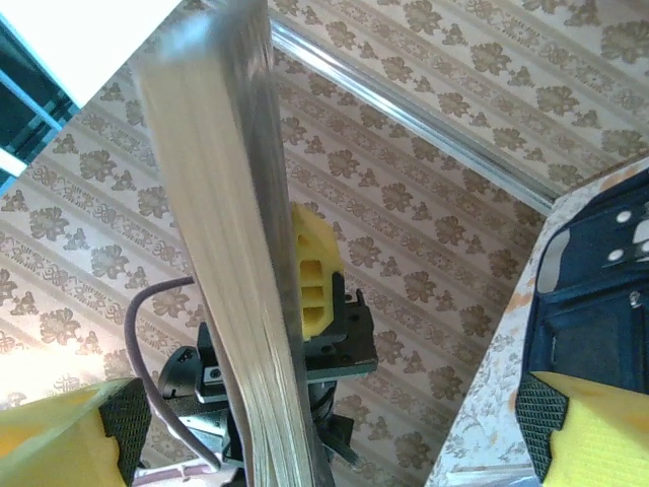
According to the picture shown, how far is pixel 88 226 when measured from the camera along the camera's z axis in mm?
755

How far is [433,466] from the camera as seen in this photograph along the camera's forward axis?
2.441ft

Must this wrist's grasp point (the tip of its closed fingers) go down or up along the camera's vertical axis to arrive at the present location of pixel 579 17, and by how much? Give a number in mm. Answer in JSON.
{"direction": "up", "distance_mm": 349}

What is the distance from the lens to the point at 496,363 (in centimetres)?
68.9

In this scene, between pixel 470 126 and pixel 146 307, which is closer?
pixel 146 307

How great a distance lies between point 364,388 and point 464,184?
19.24 inches

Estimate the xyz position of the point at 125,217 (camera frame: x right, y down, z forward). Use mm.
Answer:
(-394, -50, 767)

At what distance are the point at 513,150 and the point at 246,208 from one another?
88.4cm

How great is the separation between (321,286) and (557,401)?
0.394 ft

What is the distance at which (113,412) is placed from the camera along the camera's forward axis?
3.12 inches

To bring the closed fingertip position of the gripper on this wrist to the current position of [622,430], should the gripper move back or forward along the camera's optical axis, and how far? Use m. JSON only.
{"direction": "back", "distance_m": 0.029}

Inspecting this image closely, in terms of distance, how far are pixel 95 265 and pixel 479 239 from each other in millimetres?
778

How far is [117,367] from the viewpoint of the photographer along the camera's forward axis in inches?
27.98

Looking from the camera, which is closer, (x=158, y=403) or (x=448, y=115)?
(x=158, y=403)

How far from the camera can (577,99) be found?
652 mm

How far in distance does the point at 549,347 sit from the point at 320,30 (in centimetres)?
73.4

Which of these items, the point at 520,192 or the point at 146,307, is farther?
the point at 520,192

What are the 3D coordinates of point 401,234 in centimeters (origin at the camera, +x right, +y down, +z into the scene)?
(15.5, -1.8, 83.8)

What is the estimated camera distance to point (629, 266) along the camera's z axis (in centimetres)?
39.2

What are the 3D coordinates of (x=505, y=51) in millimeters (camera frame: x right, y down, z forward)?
(294, -317, 647)

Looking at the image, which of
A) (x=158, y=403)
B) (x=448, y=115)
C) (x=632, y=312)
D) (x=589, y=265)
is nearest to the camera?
(x=158, y=403)

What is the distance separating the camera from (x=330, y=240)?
0.192 meters

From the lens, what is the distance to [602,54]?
1.864 ft

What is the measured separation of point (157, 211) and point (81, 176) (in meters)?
0.165

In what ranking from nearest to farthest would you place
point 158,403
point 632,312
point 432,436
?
1. point 158,403
2. point 632,312
3. point 432,436

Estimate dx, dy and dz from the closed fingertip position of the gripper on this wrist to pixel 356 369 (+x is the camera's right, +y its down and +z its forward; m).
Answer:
(0.014, 0.029, 0.109)

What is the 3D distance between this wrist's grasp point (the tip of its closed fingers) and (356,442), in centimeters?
72.9
